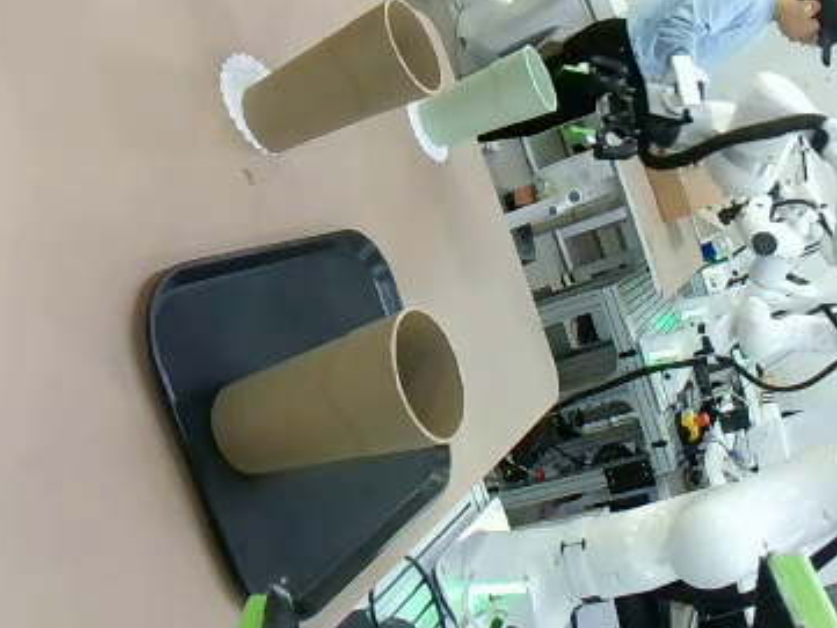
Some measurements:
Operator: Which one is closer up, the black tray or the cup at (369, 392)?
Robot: cup
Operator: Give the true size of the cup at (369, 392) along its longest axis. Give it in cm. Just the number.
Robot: 17.2
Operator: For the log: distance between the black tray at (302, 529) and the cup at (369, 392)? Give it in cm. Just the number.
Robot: 18.0
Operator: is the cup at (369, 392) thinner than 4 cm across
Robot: Nope
